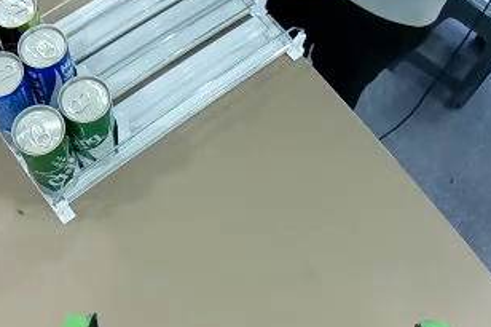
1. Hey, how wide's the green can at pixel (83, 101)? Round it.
0.05m
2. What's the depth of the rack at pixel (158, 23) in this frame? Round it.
0.73m
